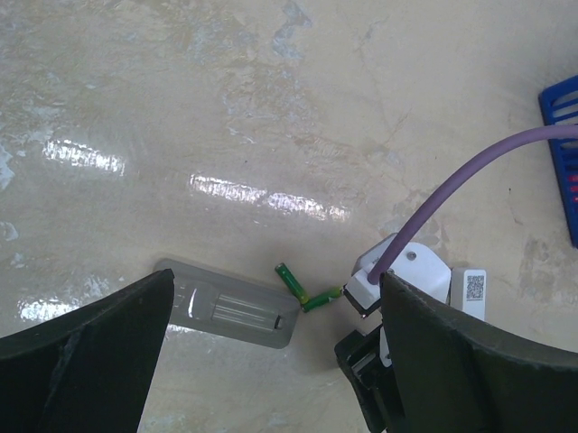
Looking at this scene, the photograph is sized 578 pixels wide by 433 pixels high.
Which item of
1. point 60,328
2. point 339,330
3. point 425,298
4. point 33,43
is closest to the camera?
point 60,328

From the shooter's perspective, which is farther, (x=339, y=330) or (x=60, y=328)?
(x=339, y=330)

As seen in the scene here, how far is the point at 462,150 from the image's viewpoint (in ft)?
1.363

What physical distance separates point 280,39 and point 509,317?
0.429m

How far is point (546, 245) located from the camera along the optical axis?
0.472 m

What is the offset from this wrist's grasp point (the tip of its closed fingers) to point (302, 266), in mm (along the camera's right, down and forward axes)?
(15, 21, 190)

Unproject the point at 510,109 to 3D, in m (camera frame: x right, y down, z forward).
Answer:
(0.277, -0.141, 0.447)

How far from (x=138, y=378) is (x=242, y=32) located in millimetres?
302

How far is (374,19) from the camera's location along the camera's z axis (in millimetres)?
370

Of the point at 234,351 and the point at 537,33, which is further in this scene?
the point at 537,33

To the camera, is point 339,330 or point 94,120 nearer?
point 94,120

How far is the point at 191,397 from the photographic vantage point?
11.82 inches

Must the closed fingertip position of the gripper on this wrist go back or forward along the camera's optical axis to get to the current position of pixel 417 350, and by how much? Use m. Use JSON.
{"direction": "back", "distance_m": 0.046}

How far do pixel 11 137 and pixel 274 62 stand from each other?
0.721 feet

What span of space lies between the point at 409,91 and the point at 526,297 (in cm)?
30.9

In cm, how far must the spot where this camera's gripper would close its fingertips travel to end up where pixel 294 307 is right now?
17.7

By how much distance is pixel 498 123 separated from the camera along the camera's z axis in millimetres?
438

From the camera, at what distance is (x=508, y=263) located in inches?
17.51

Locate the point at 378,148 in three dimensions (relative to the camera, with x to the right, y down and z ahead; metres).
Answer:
(0.089, -0.075, 0.372)

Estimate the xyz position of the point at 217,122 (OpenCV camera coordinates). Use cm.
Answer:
(-6.8, -8.5, 30.9)

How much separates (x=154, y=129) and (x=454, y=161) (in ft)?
1.073

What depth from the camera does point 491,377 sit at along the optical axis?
2.55 inches

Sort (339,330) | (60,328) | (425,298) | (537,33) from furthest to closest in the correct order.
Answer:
(537,33)
(339,330)
(425,298)
(60,328)

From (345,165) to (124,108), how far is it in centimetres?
20.6

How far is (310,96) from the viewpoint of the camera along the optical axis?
0.342m

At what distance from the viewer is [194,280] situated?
0.933ft

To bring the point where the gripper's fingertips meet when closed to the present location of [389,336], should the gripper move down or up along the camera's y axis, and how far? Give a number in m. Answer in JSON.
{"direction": "down", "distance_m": 0.019}
